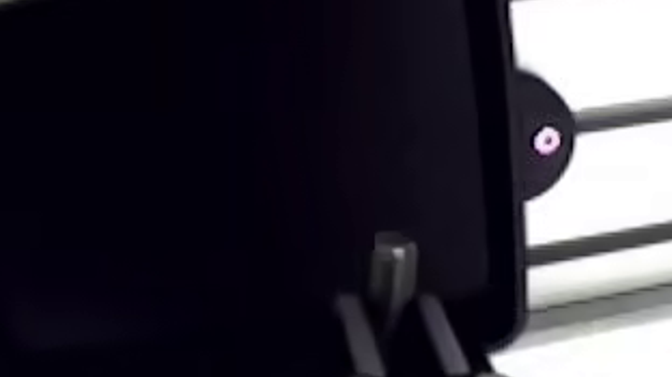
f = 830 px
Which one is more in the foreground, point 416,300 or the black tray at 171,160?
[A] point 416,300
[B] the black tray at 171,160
[A] point 416,300
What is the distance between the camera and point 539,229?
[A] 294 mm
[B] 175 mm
[A] 294 mm
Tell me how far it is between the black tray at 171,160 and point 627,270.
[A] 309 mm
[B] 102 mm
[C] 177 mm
[C] 177 mm
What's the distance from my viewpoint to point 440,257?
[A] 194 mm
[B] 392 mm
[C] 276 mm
[C] 276 mm
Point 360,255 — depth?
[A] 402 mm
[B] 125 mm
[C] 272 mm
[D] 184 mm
[C] 272 mm
